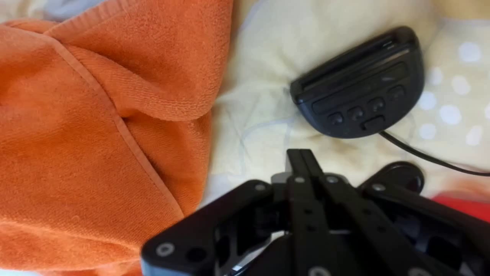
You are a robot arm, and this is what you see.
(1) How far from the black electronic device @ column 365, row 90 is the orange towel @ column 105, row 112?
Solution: 212 millimetres
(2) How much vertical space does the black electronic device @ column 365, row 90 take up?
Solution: 30 millimetres
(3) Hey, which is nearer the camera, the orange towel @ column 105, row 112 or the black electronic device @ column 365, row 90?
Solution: The black electronic device
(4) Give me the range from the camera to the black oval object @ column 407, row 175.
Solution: 259 millimetres
